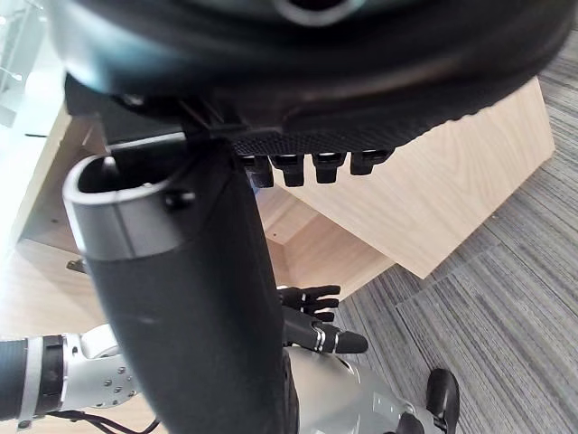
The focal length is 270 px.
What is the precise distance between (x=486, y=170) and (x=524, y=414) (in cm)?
50.3

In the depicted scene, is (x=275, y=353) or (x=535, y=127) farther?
(x=535, y=127)

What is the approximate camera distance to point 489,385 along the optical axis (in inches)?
22.92

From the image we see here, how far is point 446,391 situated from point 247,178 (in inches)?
30.55

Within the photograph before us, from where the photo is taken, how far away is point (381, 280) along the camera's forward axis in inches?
34.01

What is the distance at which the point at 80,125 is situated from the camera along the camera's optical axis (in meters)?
0.415

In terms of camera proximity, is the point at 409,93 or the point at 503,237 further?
the point at 503,237

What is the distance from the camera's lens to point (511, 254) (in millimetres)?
650

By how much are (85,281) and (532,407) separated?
0.922 metres

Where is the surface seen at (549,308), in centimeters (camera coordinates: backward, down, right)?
(-56.3, 18.6, 53.3)

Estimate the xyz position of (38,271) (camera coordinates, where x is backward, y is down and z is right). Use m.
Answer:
(-0.504, 0.096, -0.478)

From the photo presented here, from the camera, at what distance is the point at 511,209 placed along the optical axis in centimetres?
68.9

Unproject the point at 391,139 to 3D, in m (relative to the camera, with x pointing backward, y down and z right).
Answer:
(-0.074, -0.022, 0.026)

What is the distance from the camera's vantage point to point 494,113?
0.527 metres

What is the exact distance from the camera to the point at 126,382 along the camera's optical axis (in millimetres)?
232

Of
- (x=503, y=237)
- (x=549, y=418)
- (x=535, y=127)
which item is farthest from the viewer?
(x=503, y=237)

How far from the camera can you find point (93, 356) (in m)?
0.218

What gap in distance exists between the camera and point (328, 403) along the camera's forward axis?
0.777 feet

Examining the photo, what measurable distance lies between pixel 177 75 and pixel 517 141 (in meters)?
0.761

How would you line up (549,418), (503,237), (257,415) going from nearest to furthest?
(257,415) → (549,418) → (503,237)

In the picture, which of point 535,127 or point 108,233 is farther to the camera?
point 535,127

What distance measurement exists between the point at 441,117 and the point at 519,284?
29.58 inches

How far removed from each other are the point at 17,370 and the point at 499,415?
30.47 inches
